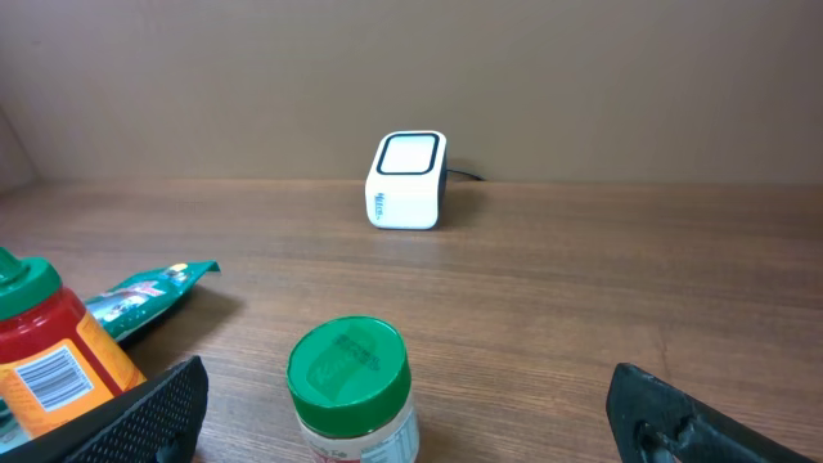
If you were moving the barcode near (55, 380) instead, would you move it left or right, as the camera sees it, to put it dead centre? Answer: right
If something struck the barcode near (55, 380) on its left as seen in the photo, would the barcode near (55, 380) move toward the middle or the edge of the frame? Answer: the middle
If the jar lid near (347, 372) were put where the green packet near (142, 297) is and the green packet near (142, 297) where the jar lid near (347, 372) is, would the green packet near (142, 297) be moving away from the camera? Answer: no
For a close-range photo scan at the same distance, which of the jar lid near (347, 372) or the barcode near (55, 380) would take more shots to cover completely? Answer: the jar lid
If you crop this photo a little at a time from the top edge, which of the green packet near (142, 297) or the barcode near (55, 380) gets cut off first? Answer: the green packet
To fill a windowsill from end to end, which would you need a smaller number of, the barcode near (55, 380) or the jar lid near (347, 372)? Answer: the jar lid
